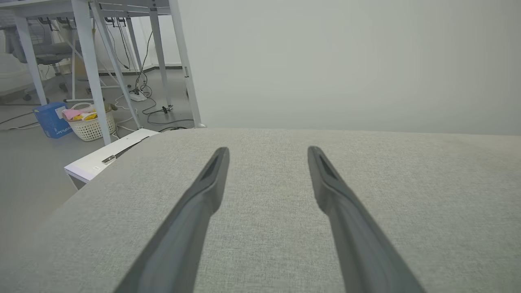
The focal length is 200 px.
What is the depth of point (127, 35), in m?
2.105
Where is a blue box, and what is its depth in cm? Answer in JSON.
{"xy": [47, 112], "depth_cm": 121.9}
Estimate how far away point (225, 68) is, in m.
0.648
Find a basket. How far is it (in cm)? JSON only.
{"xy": [86, 128], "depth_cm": 118.6}
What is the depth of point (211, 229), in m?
0.240
